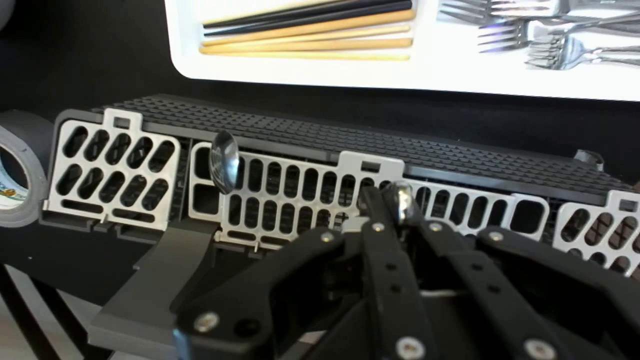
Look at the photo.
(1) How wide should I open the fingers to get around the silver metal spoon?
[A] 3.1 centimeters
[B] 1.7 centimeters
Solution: [B]
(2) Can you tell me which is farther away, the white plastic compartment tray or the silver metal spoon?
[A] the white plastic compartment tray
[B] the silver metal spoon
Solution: [A]
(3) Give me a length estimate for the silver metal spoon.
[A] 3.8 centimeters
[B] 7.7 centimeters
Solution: [A]
